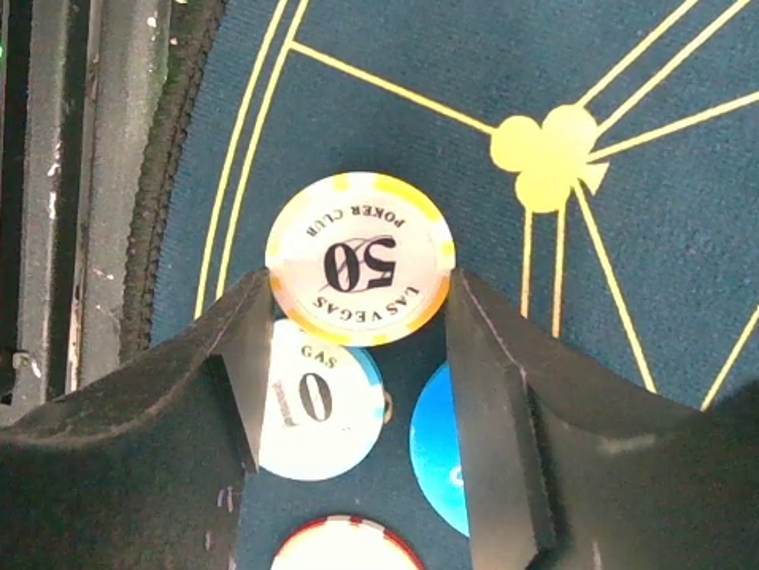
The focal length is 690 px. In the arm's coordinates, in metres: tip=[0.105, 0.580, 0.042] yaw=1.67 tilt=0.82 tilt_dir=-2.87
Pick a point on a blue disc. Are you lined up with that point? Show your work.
Blue disc: pixel (432, 439)
Where the gripper would land if lowered vertically: (362, 284)
Error right in the image ~ 0.014 m
Error up in the image ~ -0.038 m
Image right, in the arm's axes = (cos(yaw), sin(yaw)) = (cos(1.67), sin(1.67)) = (-0.099, 0.995)
Image up, in the arm's axes = (-sin(yaw), cos(yaw)) = (-0.995, -0.099)
Move = error right * image right + error up * image up = 0.014 * (-0.099, 0.995) + (-0.038) * (-0.995, -0.099) = (0.036, 0.018) m
Target = tip + move = (0.105, 0.580) + (0.036, 0.018) = (0.141, 0.598) m
Length of the move = sqrt(0.036**2 + 0.018**2) = 0.040 m
Lined up (within 0.02 m)? 0.040 >= 0.02, so no
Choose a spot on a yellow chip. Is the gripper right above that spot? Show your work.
Yellow chip: pixel (358, 240)
Where the gripper would land if lowered vertically: (362, 284)
Error right in the image ~ 0.000 m
Error up in the image ~ 0.010 m
Image right, in the arm's axes = (cos(yaw), sin(yaw)) = (cos(1.67), sin(1.67)) = (-0.099, 0.995)
Image up, in the arm's axes = (-sin(yaw), cos(yaw)) = (-0.995, -0.099)
Move = error right * image right + error up * image up = 0.000 * (-0.099, 0.995) + 0.010 * (-0.995, -0.099) = (-0.010, -0.001) m
Target = tip + move = (0.105, 0.580) + (-0.010, -0.001) = (0.095, 0.579) m
Length of the move = sqrt((-0.010)**2 + (-0.001)**2) = 0.010 m
Lined up (within 0.02 m)? 0.010 < 0.02, so yes
